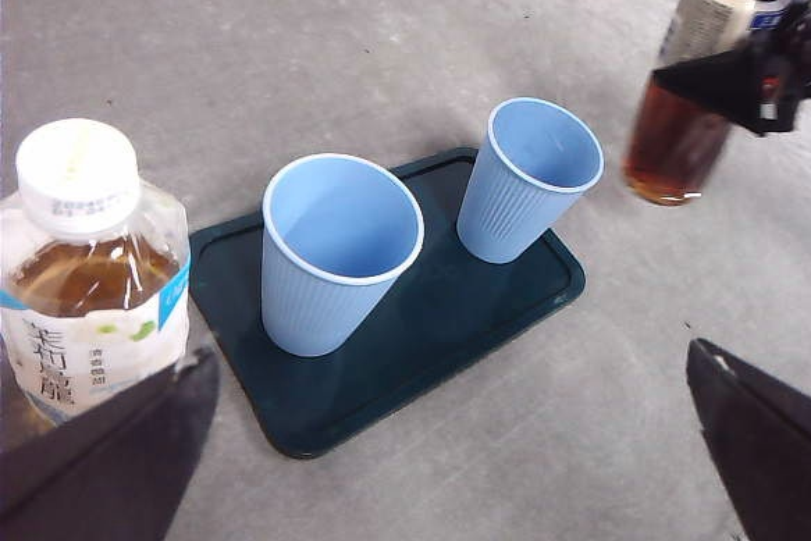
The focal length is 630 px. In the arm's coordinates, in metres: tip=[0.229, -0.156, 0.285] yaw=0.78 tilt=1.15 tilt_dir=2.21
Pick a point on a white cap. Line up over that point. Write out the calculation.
White cap: at (75, 163)
Going straight down, the gripper lands: below the image
Gap right in the image ≈ -0.101 m
Gap up in the image ≈ 0.072 m
Image right, in the arm's axes = (cos(yaw), sin(yaw)) = (cos(0.78), sin(0.78)) = (0.711, 0.703)
Image up, in the arm's axes = (-sin(yaw), cos(yaw)) = (-0.703, 0.711)
Move = gap right × image right + gap up × image up = -0.101 × (0.711, 0.703) + 0.072 × (-0.703, 0.711) = (-0.122, -0.020) m
Goal = tip + move = (0.229, -0.156) + (-0.122, -0.020) = (0.107, -0.176) m
Distance to move = √((-0.122)² + (-0.020)²) = 0.124 m
Lined up to begin with (within 0.02 m)? 0.124 ≥ 0.02, so no
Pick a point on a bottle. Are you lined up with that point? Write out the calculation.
Bottle: at (93, 263)
Going straight down, the gripper lands: below the image
Gap right in the image ≈ -0.095 m
Gap up in the image ≈ 0.060 m
Image right, in the arm's axes = (cos(yaw), sin(yaw)) = (cos(0.78), sin(0.78)) = (0.711, 0.703)
Image up, in the arm's axes = (-sin(yaw), cos(yaw)) = (-0.703, 0.711)
Move = gap right × image right + gap up × image up = -0.095 × (0.711, 0.703) + 0.060 × (-0.703, 0.711) = (-0.110, -0.024) m
Goal = tip + move = (0.229, -0.156) + (-0.110, -0.024) = (0.119, -0.180) m
Distance to move = √((-0.110)² + (-0.024)²) = 0.113 m
Lined up (within 0.02 m)? 0.113 ≥ 0.02, so no
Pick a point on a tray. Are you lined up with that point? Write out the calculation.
Tray: at (455, 306)
Going straight down, the gripper lands: below the image
Gap right in the image ≈ 0.074 m
Gap up in the image ≈ 0.200 m
Image right, in the arm's axes = (cos(yaw), sin(yaw)) = (cos(0.78), sin(0.78)) = (0.711, 0.703)
Image up, in the arm's axes = (-sin(yaw), cos(yaw)) = (-0.703, 0.711)
Move = gap right × image right + gap up × image up = 0.074 × (0.711, 0.703) + 0.200 × (-0.703, 0.711) = (-0.088, 0.194) m
Goal = tip + move = (0.229, -0.156) + (-0.088, 0.194) = (0.141, 0.038) m
Distance to move = √((-0.088)² + 0.194²) = 0.213 m
Lined up (within 0.02 m)? 0.213 ≥ 0.02, so no
